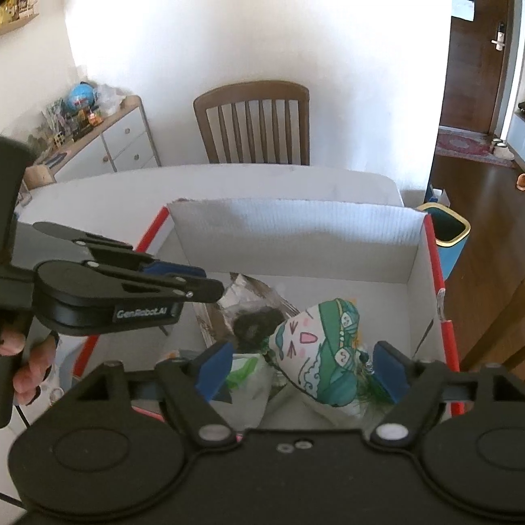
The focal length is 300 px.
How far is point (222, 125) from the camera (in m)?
1.097
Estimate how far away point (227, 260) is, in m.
0.363
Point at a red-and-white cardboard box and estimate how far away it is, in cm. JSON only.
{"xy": [314, 250], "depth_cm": 33.6}
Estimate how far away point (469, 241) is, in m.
1.470
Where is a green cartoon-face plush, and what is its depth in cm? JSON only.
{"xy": [311, 347], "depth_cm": 20.7}
